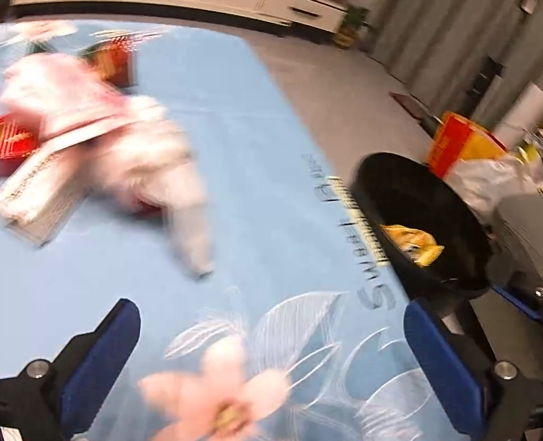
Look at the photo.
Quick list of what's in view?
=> Blue floral tablecloth, blurry pile of pinkish-white and red items, black bin, orange-yellow wrapper, red-and-yellow item, clear plastic bag, grey curtain, gripper fingers
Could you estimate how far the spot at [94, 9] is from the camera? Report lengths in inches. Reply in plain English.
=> About 50.7 in.
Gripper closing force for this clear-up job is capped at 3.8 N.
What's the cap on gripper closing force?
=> The closing force is capped at 3.8 N.
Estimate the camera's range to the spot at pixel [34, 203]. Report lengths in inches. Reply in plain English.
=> Estimated at 6.7 in.
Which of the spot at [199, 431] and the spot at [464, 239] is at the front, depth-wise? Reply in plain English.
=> The spot at [199, 431] is the nearer one.
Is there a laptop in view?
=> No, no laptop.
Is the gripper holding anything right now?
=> No, there's nothing between the gripper's fingers.
